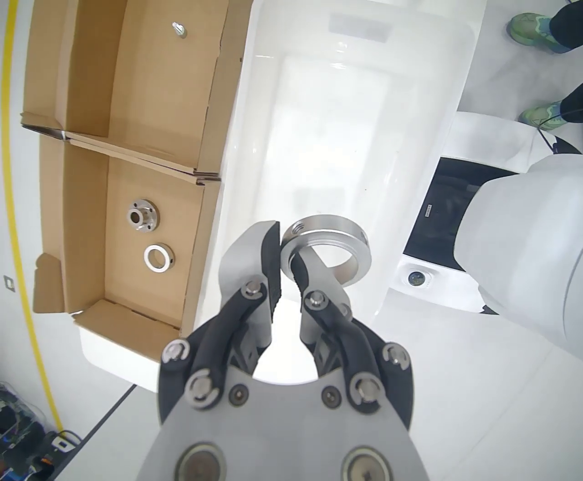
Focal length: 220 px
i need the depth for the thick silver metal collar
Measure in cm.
12
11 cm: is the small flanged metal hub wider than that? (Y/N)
N
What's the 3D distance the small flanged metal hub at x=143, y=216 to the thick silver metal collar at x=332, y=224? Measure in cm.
34
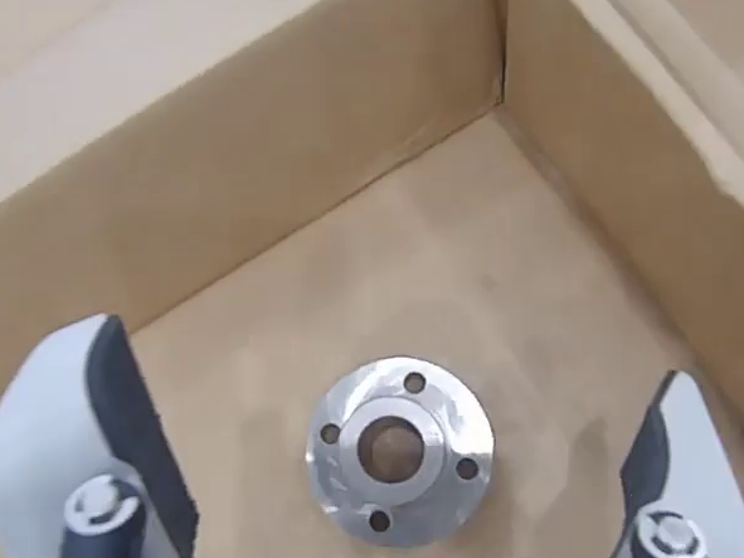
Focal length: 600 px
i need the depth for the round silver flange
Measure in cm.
18
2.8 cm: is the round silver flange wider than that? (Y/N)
Y
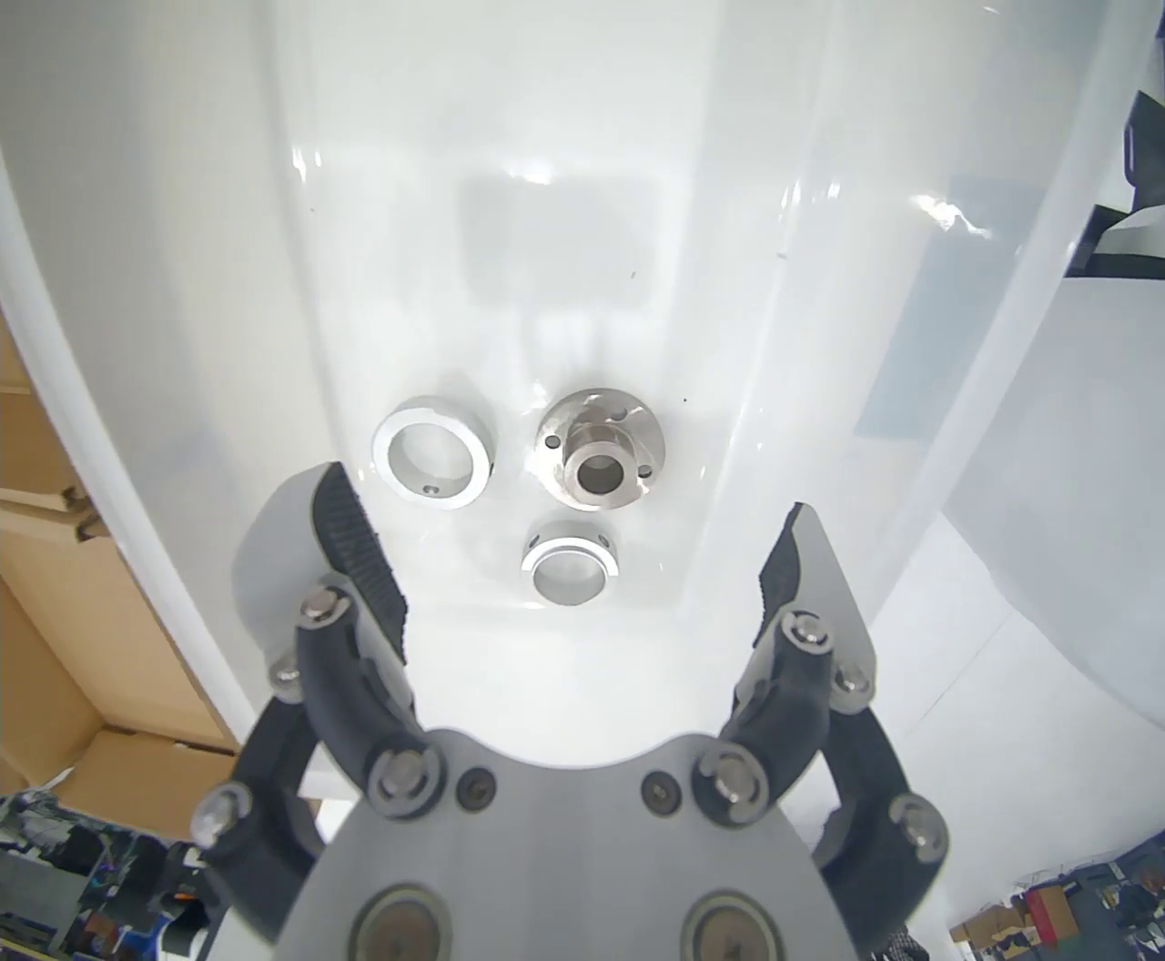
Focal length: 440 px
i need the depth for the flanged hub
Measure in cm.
18
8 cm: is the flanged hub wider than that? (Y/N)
N
